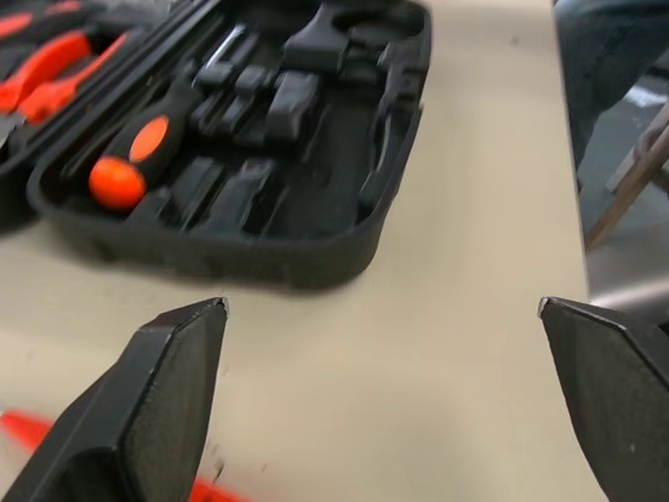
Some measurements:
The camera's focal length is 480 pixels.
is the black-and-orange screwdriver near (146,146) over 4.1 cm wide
Nope.
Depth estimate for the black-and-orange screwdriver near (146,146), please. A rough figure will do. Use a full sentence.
The distance between the lens and the black-and-orange screwdriver near (146,146) is 20 cm.
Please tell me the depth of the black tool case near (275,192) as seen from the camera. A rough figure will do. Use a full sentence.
The distance between the camera and the black tool case near (275,192) comes out to 20 cm.
